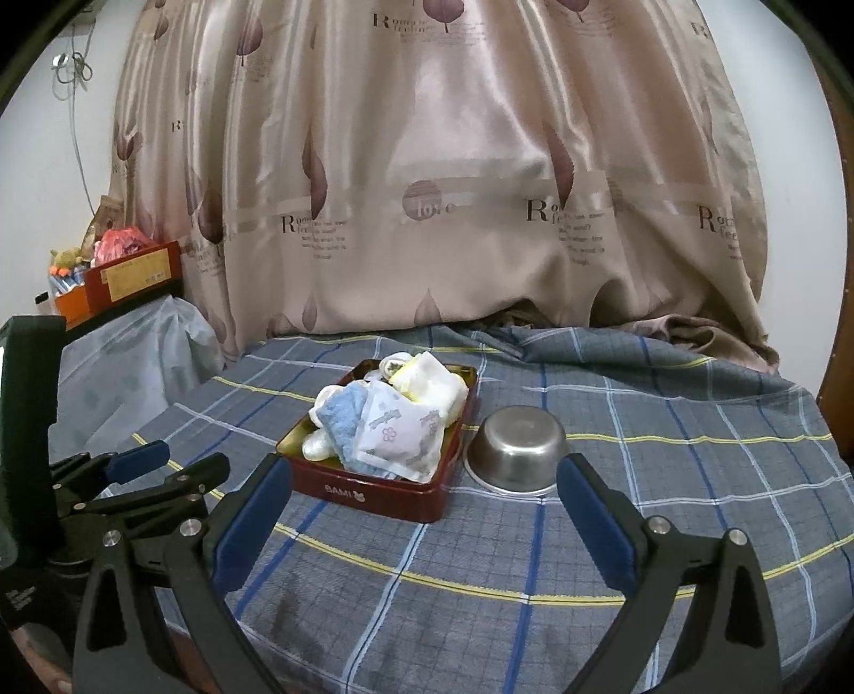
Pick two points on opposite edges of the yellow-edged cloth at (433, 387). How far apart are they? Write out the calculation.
Real span ≈ 9.0 cm
Opposite edges: (404, 364), (462, 411)
Apparent span = sqrt((462 - 404)^2 + (411 - 364)^2) = 75 px
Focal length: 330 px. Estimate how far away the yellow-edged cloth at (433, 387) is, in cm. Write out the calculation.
Depth = focal length * real span / apparent span = 330 * 9.0 / 75 = 39.6 cm
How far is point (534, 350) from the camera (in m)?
0.515
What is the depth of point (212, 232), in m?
0.631
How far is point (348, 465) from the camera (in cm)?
30.9
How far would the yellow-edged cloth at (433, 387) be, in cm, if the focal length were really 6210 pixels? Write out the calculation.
Depth = focal length * real span / apparent span = 6210 * 9.0 / 75 = 745.2 cm
